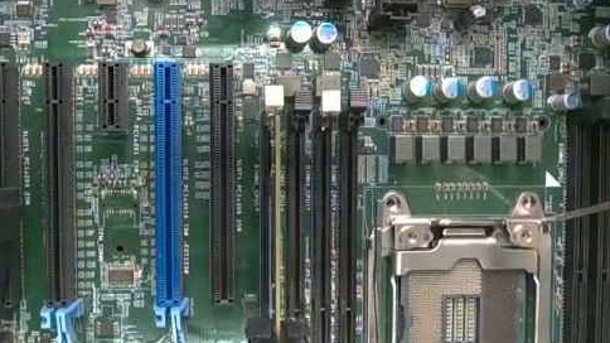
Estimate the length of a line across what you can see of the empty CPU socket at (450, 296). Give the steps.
Physical size ~ 6.6 cm
Edge pixels: (393, 296), (551, 296)
Size in the image = 551 - 393 = 158 px
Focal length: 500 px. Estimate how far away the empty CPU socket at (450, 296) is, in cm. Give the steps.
Depth = focal length * physical size / size in the image = 500 * 6.6 / 158 = 20.9 cm
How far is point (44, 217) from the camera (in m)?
0.19
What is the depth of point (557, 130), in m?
0.20
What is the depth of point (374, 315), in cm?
19.7
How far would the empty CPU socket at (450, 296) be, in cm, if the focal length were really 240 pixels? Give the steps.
Depth = focal length * physical size / size in the image = 240 * 6.6 / 158 = 10.0 cm
